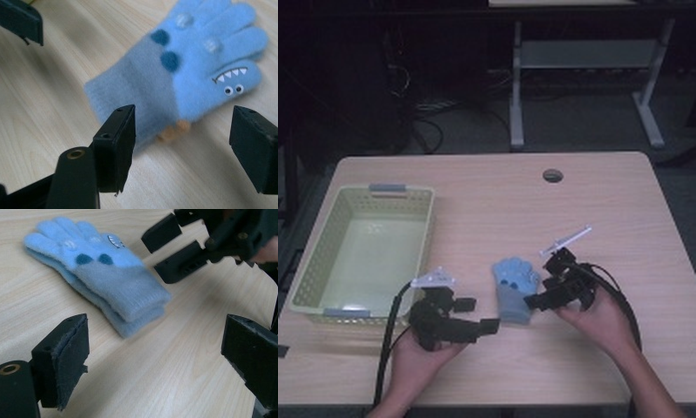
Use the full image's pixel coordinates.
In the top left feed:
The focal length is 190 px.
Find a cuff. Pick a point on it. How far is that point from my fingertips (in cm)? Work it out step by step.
Where the fingertips would meet: at (179, 115), depth ~ 11.2 cm
Cuff: at (129, 92), depth ~ 12.4 cm
Forward = object depth - fingertip depth = 12.4 - 11.2 = 1.2 cm
Right of the fingertips ~ -3.2 cm
Down from the fingertips ~ -1.4 cm
Straight-line distance = sqrt(forward**2 + right**2 + down**2) = sqrt(1.2**2 + (-3.2)**2 + (-1.4)**2) = 3.7 cm
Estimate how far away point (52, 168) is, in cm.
15.2
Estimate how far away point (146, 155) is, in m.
0.138
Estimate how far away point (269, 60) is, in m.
0.135
